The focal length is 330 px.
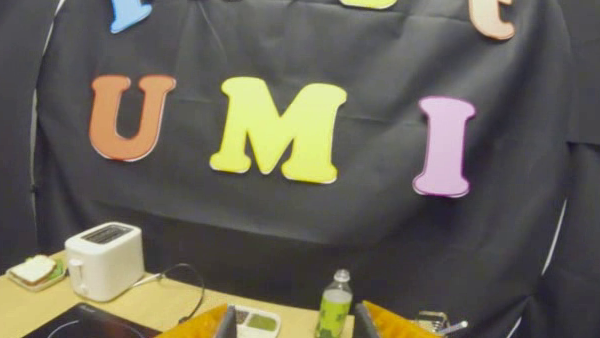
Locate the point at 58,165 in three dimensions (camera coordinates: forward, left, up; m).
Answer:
(0.865, 0.818, 0.026)

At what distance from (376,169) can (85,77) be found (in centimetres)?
98.9

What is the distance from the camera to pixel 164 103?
33.40 inches

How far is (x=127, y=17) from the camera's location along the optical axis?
872mm

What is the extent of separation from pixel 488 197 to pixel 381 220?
1.076 feet

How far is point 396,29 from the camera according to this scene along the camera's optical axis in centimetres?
83.9

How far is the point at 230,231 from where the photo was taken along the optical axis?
2.829ft

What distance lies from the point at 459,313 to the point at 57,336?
3.449 ft

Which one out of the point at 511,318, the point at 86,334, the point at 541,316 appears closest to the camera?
the point at 86,334

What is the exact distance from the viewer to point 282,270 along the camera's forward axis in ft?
2.830

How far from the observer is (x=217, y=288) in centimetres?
87.6

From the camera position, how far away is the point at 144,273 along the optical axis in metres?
0.781

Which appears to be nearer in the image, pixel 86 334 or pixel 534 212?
pixel 86 334

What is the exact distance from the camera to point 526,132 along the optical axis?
2.562 ft

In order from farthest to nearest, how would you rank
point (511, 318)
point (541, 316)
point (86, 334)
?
point (511, 318)
point (541, 316)
point (86, 334)

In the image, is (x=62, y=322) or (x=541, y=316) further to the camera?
(x=541, y=316)

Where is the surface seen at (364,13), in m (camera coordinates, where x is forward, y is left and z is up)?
(0.847, -0.193, 0.531)

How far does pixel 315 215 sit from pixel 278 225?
106mm

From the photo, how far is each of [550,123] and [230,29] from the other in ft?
3.431

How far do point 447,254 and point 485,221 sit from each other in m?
0.156

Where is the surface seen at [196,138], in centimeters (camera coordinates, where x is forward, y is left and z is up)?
(86.4, 28.9, 9.9)

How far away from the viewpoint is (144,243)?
2.874 feet

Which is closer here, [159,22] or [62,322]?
[62,322]
